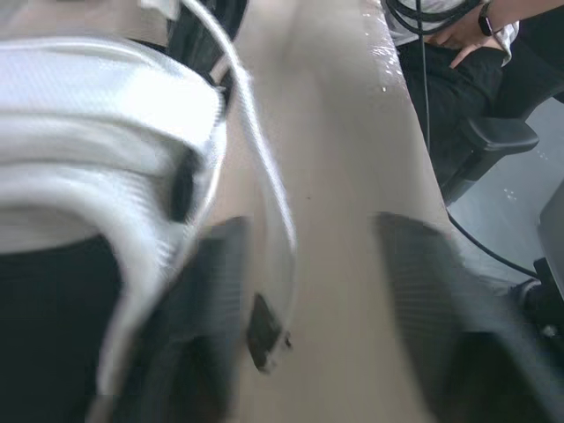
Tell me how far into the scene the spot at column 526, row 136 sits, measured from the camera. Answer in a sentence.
From where the picture was taken, the spot at column 526, row 136 is about 27.4 in away.
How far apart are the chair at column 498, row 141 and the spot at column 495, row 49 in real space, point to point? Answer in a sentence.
The direct distance between the chair at column 498, row 141 and the spot at column 495, row 49 works out to 11.8 in.
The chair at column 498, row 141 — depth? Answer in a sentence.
The scene depth at the chair at column 498, row 141 is 25.0 in.
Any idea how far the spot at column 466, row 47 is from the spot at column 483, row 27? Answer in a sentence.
From the spot at column 466, row 47 to the spot at column 483, row 27 it is 1.9 in.
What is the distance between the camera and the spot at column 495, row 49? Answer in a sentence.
The spot at column 495, row 49 has a depth from the camera of 31.1 in.
